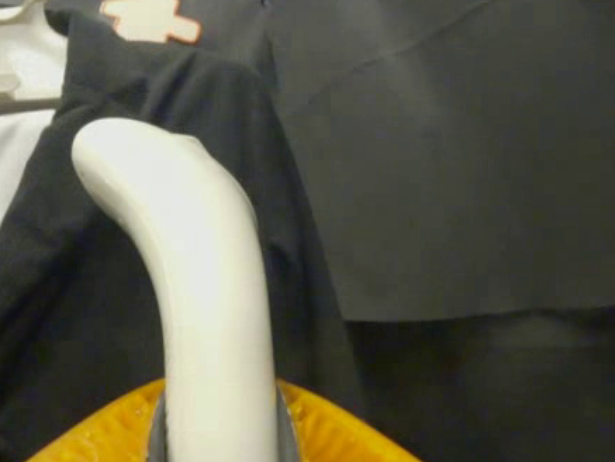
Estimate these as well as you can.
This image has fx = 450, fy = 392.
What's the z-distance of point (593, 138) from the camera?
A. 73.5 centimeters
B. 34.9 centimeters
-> B
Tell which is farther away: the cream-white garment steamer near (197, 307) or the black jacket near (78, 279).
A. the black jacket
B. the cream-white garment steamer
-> A
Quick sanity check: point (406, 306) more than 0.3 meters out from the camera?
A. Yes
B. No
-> A
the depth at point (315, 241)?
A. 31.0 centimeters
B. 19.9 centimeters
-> A
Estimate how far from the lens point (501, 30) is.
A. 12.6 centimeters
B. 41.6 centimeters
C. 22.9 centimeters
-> B
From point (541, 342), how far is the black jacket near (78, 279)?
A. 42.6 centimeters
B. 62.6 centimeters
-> A
